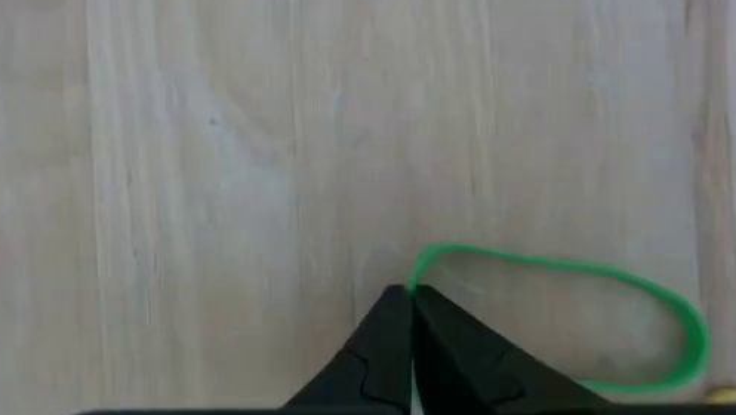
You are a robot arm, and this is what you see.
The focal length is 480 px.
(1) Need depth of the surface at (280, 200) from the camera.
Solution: 100 mm
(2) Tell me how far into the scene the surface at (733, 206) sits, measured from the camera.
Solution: 104 mm
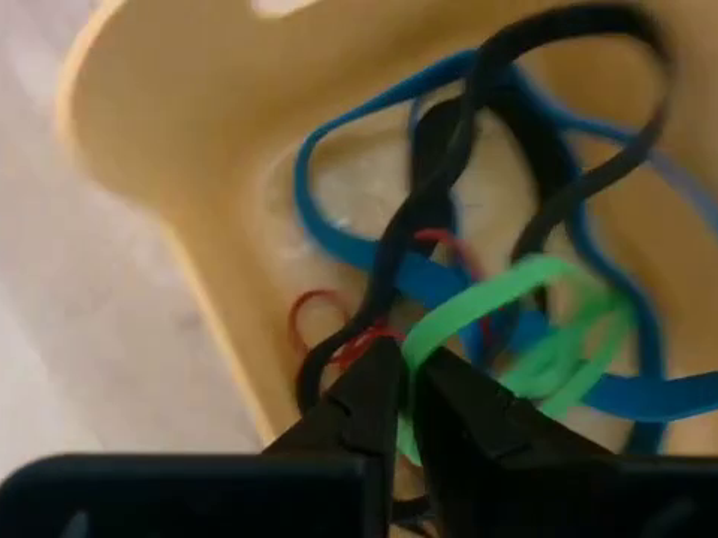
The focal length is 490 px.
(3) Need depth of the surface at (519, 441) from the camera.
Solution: 61 mm
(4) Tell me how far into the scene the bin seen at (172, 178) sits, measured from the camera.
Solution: 126 mm
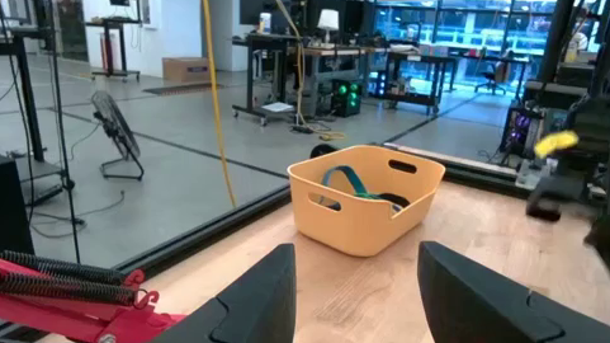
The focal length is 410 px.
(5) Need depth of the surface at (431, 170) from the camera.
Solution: 557 mm
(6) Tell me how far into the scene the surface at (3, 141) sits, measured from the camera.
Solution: 2947 mm
